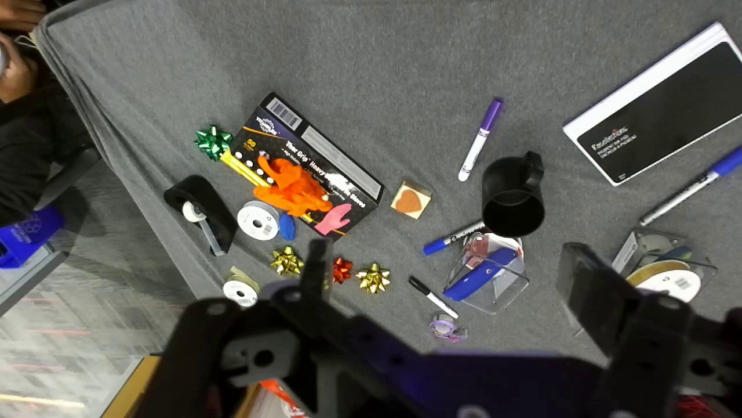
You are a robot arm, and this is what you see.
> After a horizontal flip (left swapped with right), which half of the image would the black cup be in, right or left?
left
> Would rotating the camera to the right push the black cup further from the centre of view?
no
